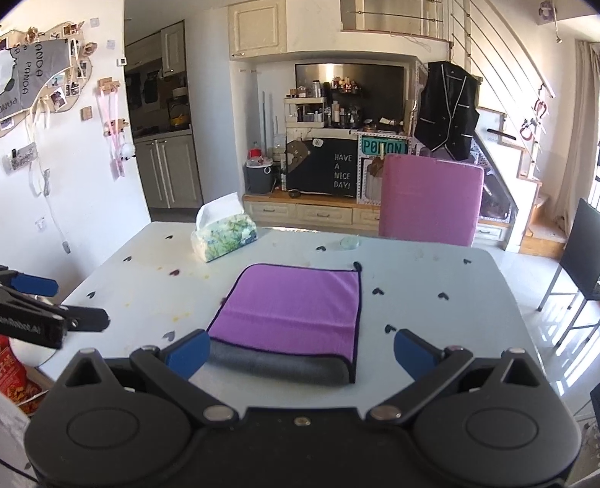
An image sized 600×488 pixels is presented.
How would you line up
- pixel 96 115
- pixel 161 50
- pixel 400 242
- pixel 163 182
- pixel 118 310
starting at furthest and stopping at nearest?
1. pixel 163 182
2. pixel 161 50
3. pixel 96 115
4. pixel 400 242
5. pixel 118 310

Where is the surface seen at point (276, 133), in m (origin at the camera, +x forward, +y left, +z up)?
(2.650, 0.234, 1.089)

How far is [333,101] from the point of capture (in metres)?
2.089

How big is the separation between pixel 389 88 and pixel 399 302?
223.3 centimetres

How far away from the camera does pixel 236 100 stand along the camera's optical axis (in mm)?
2142

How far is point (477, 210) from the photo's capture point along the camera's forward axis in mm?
1816

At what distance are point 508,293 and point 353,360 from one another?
0.460m

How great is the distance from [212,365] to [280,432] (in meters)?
0.475

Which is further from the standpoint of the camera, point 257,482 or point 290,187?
point 290,187

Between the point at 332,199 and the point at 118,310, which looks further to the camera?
the point at 332,199

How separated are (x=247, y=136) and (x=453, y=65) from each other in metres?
1.832

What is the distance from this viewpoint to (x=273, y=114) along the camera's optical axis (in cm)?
255.6

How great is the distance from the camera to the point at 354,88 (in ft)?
6.407

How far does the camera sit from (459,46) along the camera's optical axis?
1426mm

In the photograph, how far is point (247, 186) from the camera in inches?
101.39

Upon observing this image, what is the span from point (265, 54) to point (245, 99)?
545 mm

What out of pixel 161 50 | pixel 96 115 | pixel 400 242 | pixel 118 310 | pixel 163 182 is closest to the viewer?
pixel 118 310

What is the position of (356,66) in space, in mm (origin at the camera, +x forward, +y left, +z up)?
(2096, -485, 1548)

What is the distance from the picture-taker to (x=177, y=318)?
563 millimetres

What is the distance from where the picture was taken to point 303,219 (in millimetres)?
2469

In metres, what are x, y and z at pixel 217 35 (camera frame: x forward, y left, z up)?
(1.779, 0.665, 1.695)

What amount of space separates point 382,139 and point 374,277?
162.4 cm

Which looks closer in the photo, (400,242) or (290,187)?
(400,242)
